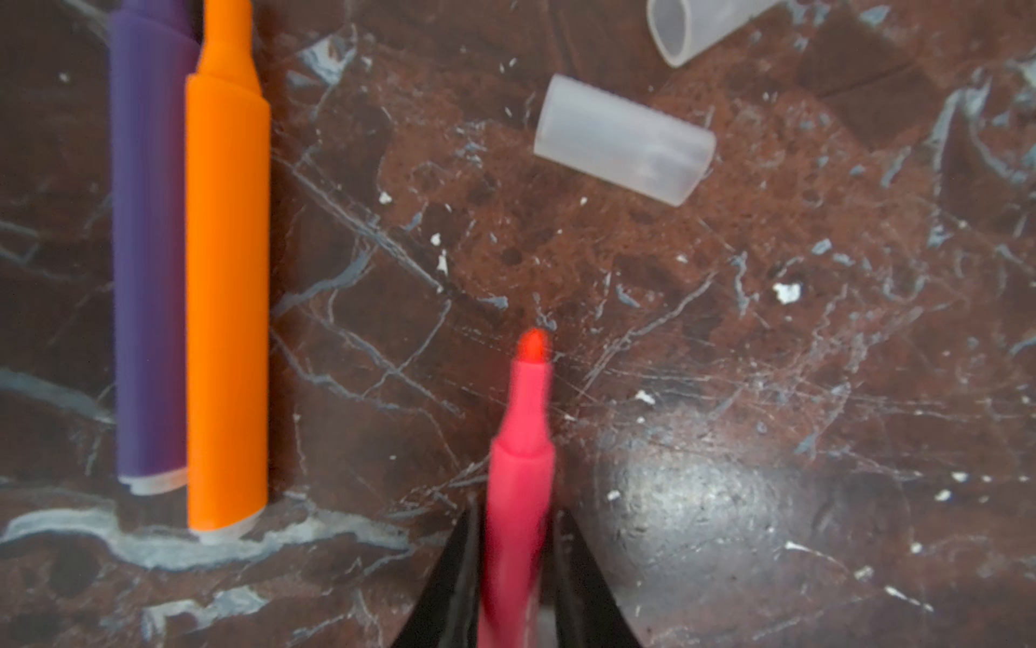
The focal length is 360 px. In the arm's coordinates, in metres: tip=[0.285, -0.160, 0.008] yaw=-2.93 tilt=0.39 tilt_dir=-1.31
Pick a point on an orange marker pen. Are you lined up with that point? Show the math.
Orange marker pen: pixel (228, 109)
Spot straight below the gripper: (513, 532)
Error right in the image ≈ -0.061 m
Error up in the image ≈ 0.095 m
Image right, in the arm's axes = (cos(yaw), sin(yaw)) = (cos(-2.93), sin(-2.93)) = (-0.978, -0.210)
Image up, in the arm's axes = (-sin(yaw), cos(yaw)) = (0.210, -0.978)
Move = error right × image right + error up × image up = -0.061 × (-0.978, -0.210) + 0.095 × (0.210, -0.978) = (0.080, -0.080) m
Target = tip + move = (0.285, -0.160) + (0.080, -0.080) = (0.365, -0.240) m
Length of the move = √(0.080² + (-0.080)²) = 0.113 m
Lined up (within 0.02 m)? 0.113 ≥ 0.02, so no
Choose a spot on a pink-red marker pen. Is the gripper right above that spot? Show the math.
Pink-red marker pen: pixel (523, 449)
Spot straight below the gripper: (513, 532)
Error right in the image ≈ 0.002 m
Error up in the image ≈ 0.024 m
Image right, in the arm's axes = (cos(yaw), sin(yaw)) = (cos(-2.93), sin(-2.93)) = (-0.978, -0.210)
Image up, in the arm's axes = (-sin(yaw), cos(yaw)) = (0.210, -0.978)
Move = error right × image right + error up × image up = 0.002 × (-0.978, -0.210) + 0.024 × (0.210, -0.978) = (0.003, -0.024) m
Target = tip + move = (0.285, -0.160) + (0.003, -0.024) = (0.288, -0.184) m
Length of the move = √(0.003² + (-0.024)²) = 0.024 m
Lined up (within 0.02 m)? 0.024 ≥ 0.02, so no
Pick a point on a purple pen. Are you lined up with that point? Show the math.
Purple pen: pixel (152, 41)
Spot straight below the gripper: (513, 532)
Error right in the image ≈ -0.076 m
Error up in the image ≈ 0.107 m
Image right, in the arm's axes = (cos(yaw), sin(yaw)) = (cos(-2.93), sin(-2.93)) = (-0.978, -0.210)
Image up, in the arm's axes = (-sin(yaw), cos(yaw)) = (0.210, -0.978)
Move = error right × image right + error up × image up = -0.076 × (-0.978, -0.210) + 0.107 × (0.210, -0.978) = (0.097, -0.089) m
Target = tip + move = (0.285, -0.160) + (0.097, -0.089) = (0.382, -0.249) m
Length of the move = √(0.097² + (-0.089)²) = 0.132 m
Lined up (within 0.02 m)? 0.132 ≥ 0.02, so no
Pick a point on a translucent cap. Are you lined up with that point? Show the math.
Translucent cap: pixel (606, 136)
Spot straight below the gripper: (513, 532)
Error right in the image ≈ 0.019 m
Error up in the image ≈ 0.089 m
Image right, in the arm's axes = (cos(yaw), sin(yaw)) = (cos(-2.93), sin(-2.93)) = (-0.978, -0.210)
Image up, in the arm's axes = (-sin(yaw), cos(yaw)) = (0.210, -0.978)
Move = error right × image right + error up × image up = 0.019 × (-0.978, -0.210) + 0.089 × (0.210, -0.978) = (0.000, -0.091) m
Target = tip + move = (0.285, -0.160) + (0.000, -0.091) = (0.285, -0.251) m
Length of the move = √(0.000² + (-0.091)²) = 0.091 m
Lined up (within 0.02 m)? 0.091 ≥ 0.02, so no
